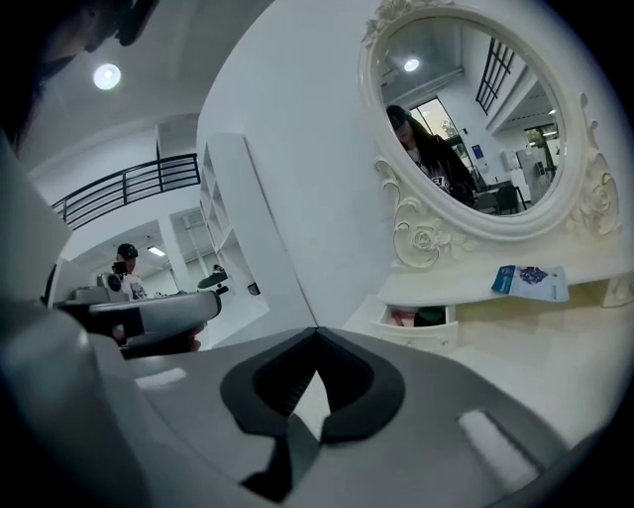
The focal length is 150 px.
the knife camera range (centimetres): no knife in this image
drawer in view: yes
